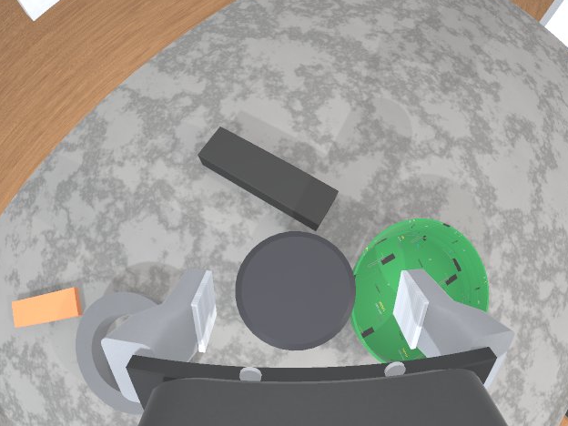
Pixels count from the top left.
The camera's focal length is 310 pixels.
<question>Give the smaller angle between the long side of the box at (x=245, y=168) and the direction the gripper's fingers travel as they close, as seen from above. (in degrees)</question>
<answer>31°</answer>
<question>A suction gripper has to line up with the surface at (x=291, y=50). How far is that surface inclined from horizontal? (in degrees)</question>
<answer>0°</answer>
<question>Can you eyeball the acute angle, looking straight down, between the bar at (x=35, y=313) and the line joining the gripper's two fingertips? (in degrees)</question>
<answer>17°</answer>
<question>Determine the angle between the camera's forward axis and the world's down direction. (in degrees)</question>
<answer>17°</answer>
